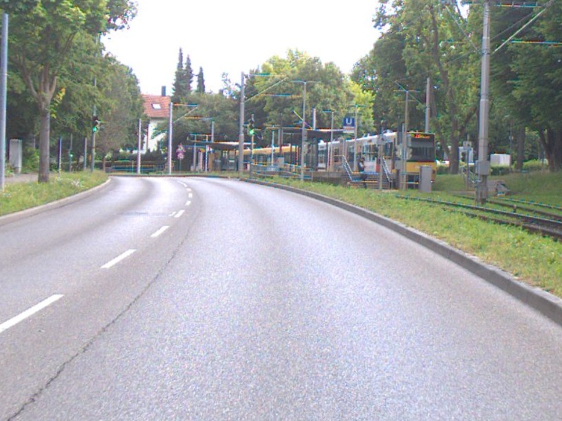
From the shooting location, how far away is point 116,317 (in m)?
11.2

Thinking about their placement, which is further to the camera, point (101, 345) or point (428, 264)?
point (428, 264)

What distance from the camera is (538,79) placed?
5687 cm

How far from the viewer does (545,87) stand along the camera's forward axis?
56.9 meters

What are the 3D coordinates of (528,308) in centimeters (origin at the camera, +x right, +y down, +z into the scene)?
(238, 90, 1154)

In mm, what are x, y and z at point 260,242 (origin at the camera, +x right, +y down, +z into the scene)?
(-342, 503, 20183)

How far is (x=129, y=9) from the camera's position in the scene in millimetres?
38921

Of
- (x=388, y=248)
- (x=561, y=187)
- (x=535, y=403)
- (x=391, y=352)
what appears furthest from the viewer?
(x=561, y=187)

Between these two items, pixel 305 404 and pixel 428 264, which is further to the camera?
pixel 428 264

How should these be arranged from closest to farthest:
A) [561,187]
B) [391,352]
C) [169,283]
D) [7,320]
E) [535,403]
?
[535,403] → [391,352] → [7,320] → [169,283] → [561,187]

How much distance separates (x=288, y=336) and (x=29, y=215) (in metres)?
18.4

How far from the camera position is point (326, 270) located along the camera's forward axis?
1539 cm

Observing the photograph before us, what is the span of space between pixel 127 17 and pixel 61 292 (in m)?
27.1

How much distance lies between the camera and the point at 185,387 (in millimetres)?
7791

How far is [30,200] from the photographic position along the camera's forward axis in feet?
96.4

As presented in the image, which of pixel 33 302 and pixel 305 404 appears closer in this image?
pixel 305 404

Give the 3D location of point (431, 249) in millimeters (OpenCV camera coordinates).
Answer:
(2313, 576, 18406)

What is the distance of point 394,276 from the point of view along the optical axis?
573 inches

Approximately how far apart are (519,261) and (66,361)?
7.21 meters

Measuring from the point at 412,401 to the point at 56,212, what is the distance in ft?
73.9

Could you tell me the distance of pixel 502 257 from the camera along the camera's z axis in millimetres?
15339

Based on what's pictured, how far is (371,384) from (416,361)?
986mm

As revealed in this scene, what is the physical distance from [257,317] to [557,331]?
2.71 meters
